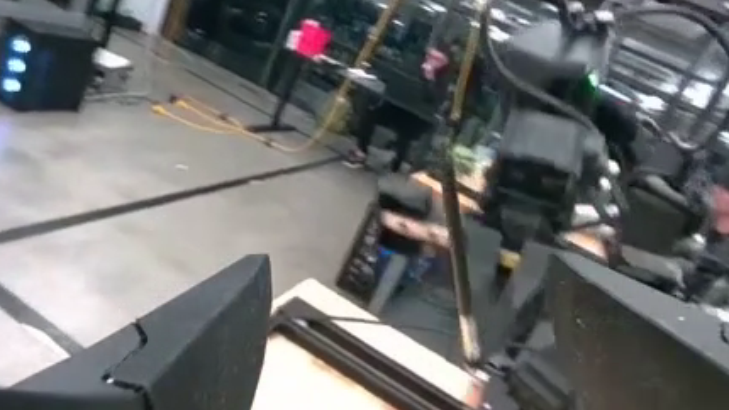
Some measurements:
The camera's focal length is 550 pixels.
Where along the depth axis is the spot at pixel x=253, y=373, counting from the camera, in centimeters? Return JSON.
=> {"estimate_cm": 9.4}
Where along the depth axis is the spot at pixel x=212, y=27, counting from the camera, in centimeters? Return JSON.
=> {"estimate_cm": 577.1}
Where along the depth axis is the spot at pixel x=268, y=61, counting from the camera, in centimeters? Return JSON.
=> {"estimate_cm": 567.5}
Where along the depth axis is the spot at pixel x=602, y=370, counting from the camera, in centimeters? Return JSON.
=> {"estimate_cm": 8.8}
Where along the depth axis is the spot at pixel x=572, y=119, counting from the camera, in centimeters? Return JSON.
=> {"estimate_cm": 34.4}
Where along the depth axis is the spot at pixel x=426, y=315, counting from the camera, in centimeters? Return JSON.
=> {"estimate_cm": 262.8}
